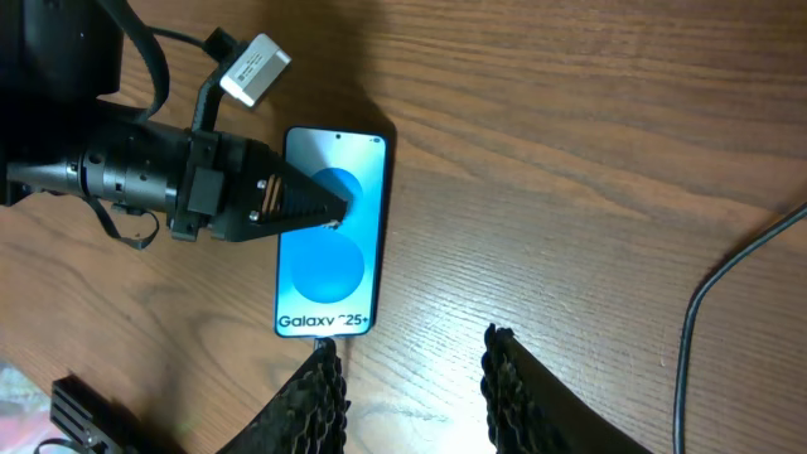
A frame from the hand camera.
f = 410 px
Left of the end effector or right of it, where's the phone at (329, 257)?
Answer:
Left
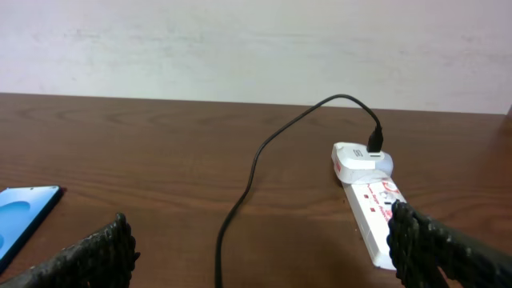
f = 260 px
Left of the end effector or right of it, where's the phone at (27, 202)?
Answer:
Left
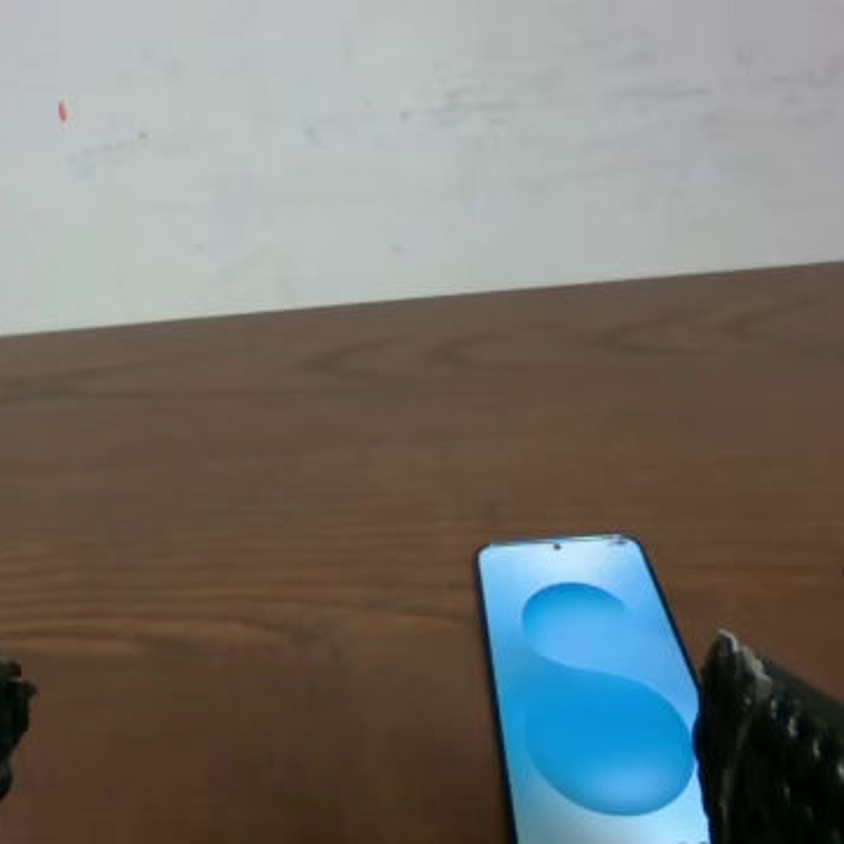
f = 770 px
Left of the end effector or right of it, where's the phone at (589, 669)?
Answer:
Right
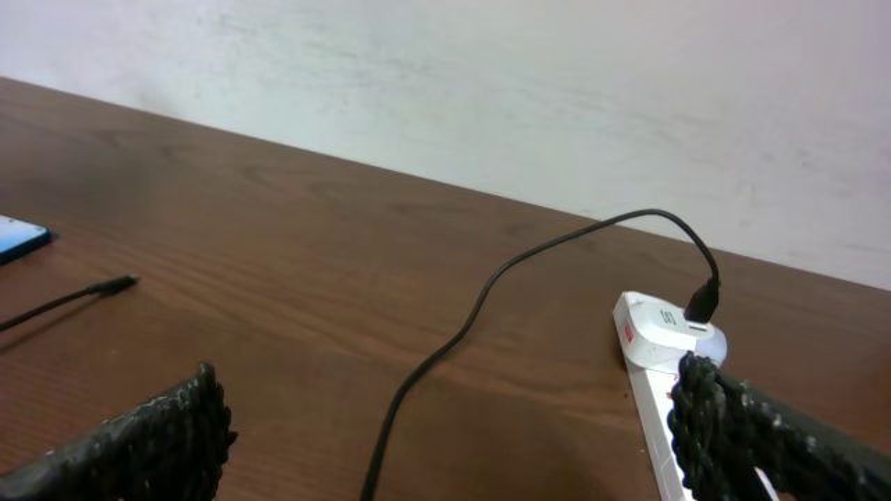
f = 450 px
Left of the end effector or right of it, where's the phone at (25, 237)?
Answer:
Left
